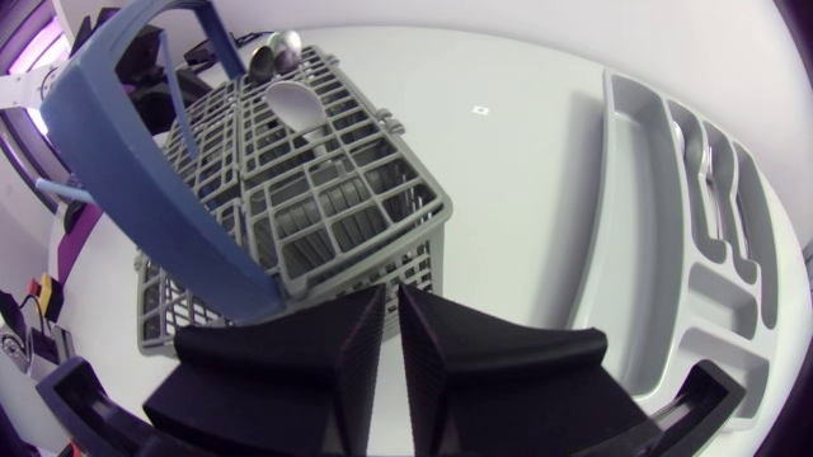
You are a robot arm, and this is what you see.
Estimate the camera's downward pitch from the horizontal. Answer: 57°
